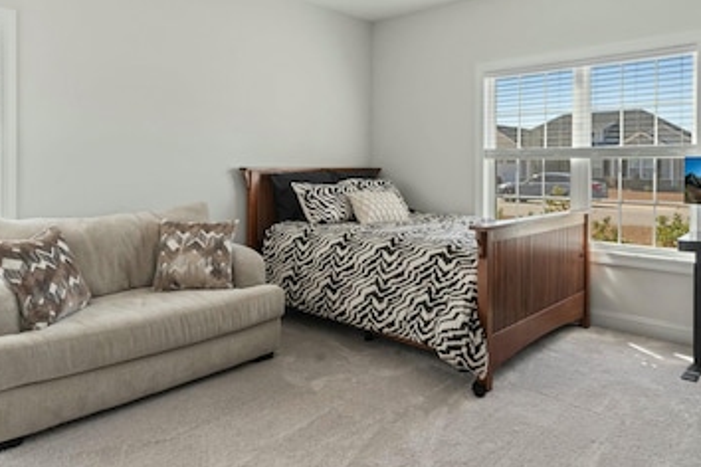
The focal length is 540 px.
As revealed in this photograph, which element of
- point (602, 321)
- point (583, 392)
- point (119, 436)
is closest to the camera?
point (119, 436)

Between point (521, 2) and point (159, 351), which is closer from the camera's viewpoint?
point (159, 351)

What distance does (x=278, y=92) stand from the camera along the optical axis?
448 centimetres

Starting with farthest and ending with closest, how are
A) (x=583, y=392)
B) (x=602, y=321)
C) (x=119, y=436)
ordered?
1. (x=602, y=321)
2. (x=583, y=392)
3. (x=119, y=436)

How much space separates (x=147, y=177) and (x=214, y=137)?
62 centimetres

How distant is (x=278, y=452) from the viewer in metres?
2.31

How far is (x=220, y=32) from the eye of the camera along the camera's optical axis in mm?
4017

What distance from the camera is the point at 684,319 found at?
11.9 feet

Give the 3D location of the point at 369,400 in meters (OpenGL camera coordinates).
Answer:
(0.09, -0.81, -2.78)

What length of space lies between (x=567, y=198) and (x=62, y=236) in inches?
136

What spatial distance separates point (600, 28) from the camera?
3721mm

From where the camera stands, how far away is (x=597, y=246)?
157 inches

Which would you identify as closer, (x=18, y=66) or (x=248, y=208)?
(x=18, y=66)

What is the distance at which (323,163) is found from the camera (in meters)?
4.94

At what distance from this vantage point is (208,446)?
7.71 feet

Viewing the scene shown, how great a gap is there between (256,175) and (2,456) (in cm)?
246

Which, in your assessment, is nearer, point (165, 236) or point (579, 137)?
point (165, 236)

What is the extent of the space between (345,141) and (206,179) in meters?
1.53

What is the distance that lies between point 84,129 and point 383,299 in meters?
2.14

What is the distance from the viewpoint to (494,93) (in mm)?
4471

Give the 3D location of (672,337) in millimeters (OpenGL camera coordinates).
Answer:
(2120, -665, -3664)

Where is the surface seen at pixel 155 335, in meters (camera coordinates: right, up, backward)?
(-0.94, -0.47, -2.68)

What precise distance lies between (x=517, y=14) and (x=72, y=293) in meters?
3.66
